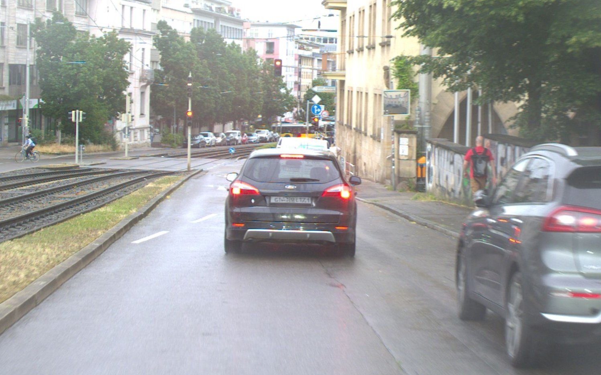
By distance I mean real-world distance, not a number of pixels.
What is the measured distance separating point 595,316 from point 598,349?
0.68ft

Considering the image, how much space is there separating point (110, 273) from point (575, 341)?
8.03m

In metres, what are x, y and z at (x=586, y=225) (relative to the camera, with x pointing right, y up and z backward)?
(1.85, -0.24, -8.91)

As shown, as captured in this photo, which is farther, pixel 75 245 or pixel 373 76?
pixel 373 76

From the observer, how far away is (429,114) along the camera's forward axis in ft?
161

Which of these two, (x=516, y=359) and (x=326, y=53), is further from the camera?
(x=326, y=53)

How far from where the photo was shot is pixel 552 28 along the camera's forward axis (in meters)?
26.2

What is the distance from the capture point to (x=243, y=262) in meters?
17.6

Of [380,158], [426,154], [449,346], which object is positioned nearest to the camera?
[449,346]

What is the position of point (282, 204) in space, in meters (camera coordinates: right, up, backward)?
(-0.23, -0.21, -17.46)

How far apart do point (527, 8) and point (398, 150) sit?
30.0m

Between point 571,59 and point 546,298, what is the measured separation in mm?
18203

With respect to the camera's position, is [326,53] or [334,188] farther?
[326,53]

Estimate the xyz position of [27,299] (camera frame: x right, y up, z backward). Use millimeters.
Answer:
(-2409, -980, -12162)

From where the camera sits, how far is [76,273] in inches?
569

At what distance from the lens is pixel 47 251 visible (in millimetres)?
16459

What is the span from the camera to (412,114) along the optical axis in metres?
48.5

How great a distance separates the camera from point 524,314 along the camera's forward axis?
9.26 metres

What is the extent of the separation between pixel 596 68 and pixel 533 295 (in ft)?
59.2

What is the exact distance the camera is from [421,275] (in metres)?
16.4

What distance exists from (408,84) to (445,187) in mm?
10155

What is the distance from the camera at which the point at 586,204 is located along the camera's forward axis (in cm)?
891

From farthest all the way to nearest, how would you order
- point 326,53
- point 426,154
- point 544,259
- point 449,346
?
point 326,53, point 426,154, point 449,346, point 544,259
